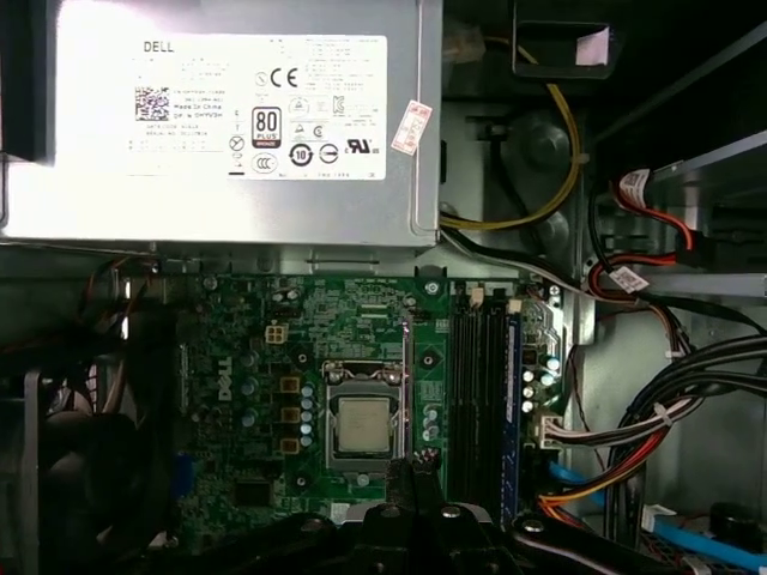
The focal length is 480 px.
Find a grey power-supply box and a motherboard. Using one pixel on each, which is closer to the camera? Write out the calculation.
Grey power-supply box: pixel (276, 122), depth ~ 13.9 cm
Motherboard: pixel (315, 377), depth ~ 28.3 cm
Comparison: 13.9 < 28.3
Answer: grey power-supply box
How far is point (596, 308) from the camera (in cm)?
29.5
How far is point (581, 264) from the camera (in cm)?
28.7
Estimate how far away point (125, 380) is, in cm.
20.2
